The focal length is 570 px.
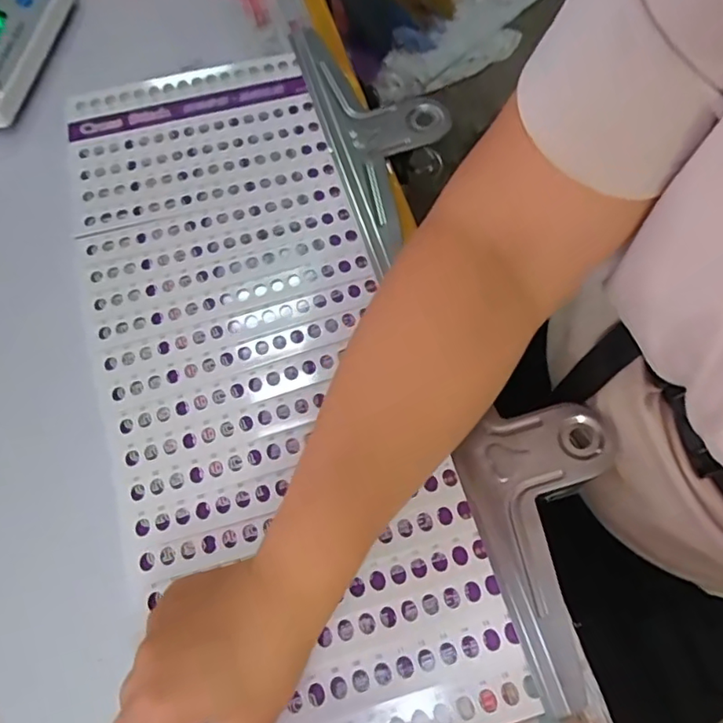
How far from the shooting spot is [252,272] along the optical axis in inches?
18.06

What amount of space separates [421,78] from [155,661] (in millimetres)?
1370

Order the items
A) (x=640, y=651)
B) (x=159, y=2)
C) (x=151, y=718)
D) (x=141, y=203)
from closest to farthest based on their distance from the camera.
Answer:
(x=151, y=718)
(x=640, y=651)
(x=141, y=203)
(x=159, y=2)

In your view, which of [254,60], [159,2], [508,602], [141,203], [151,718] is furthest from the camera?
[159,2]

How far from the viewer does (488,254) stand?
287 millimetres

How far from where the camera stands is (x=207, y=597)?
289 mm

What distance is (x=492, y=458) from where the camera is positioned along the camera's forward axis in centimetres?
37.5

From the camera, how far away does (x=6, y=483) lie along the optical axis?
57.1 centimetres

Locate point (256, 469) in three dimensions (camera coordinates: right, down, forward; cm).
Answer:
(-7.1, 7.4, 38.2)

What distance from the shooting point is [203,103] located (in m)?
0.54

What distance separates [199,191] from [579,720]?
467 mm

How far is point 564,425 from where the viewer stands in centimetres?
38.4

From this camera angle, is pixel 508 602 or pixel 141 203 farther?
pixel 141 203

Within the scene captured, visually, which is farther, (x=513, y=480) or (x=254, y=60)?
(x=254, y=60)

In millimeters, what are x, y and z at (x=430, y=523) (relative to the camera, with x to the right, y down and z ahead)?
(44, 105, 359)

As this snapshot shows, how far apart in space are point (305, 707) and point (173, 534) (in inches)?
5.34

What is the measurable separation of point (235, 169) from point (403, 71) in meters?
1.02

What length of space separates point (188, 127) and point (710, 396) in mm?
463

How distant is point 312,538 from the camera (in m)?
0.29

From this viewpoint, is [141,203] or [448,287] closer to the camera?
[448,287]

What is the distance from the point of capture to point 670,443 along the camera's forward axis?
13.53 inches

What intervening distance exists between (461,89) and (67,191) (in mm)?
1090

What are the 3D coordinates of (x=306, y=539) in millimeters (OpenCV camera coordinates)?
(-29, 94, 292)
